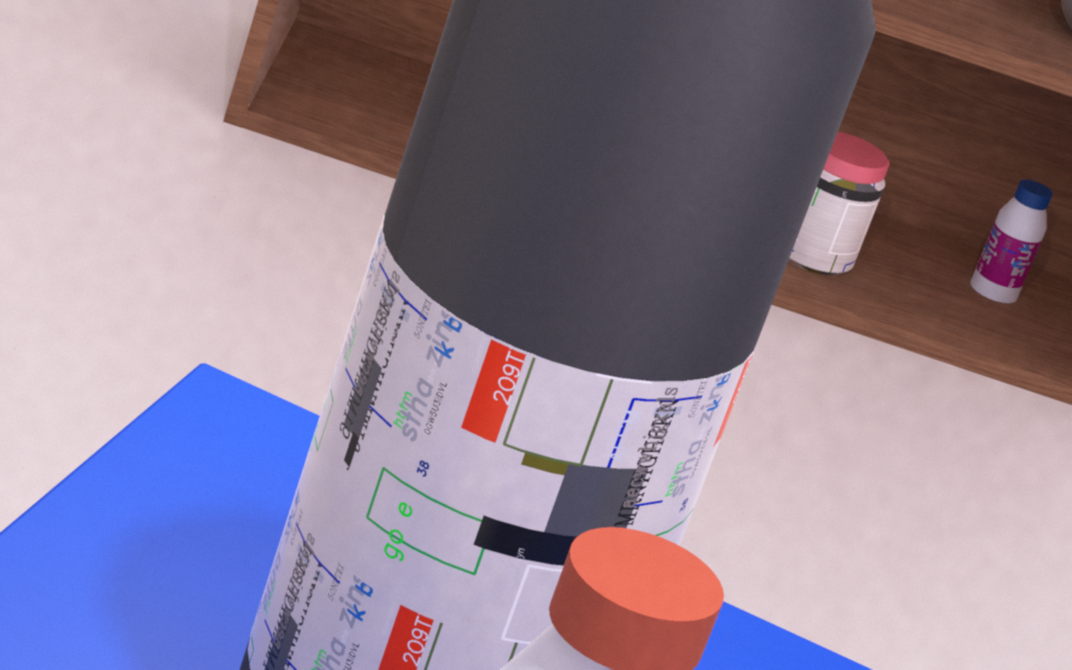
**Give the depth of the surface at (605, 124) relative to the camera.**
approx. 0.68 m

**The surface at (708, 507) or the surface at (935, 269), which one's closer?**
the surface at (708, 507)

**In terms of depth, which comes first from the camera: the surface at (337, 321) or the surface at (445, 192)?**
the surface at (445, 192)

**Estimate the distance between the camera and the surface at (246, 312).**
approx. 2.46 m

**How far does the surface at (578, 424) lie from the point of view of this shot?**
approx. 0.71 m

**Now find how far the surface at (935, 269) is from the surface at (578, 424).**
approx. 2.20 m

